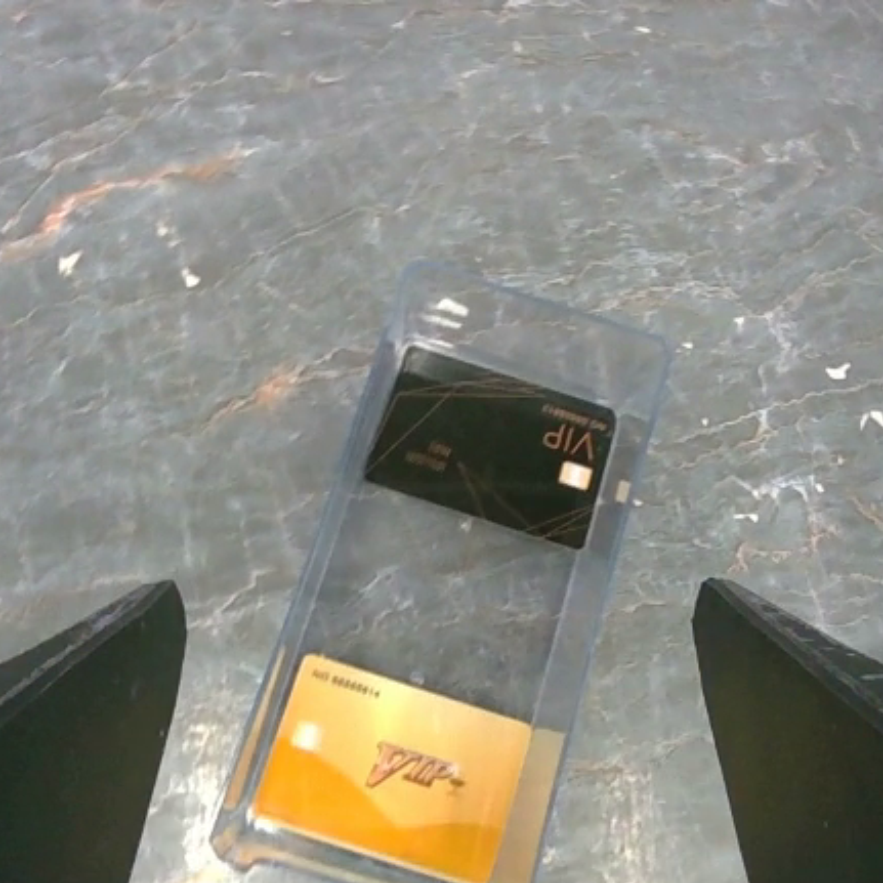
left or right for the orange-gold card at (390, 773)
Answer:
Left
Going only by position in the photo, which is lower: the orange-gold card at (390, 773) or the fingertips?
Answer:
The orange-gold card at (390, 773)
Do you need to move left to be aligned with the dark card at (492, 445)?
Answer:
No
